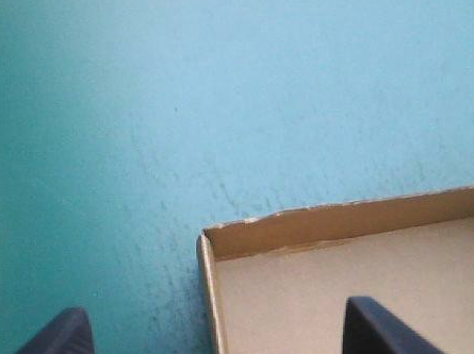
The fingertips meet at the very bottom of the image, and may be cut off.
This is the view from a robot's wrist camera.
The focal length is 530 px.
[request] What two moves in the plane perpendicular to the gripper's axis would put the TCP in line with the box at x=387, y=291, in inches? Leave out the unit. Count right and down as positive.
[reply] [+4.9, +4.8]
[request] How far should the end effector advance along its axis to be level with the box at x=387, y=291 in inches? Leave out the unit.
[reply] 9.0
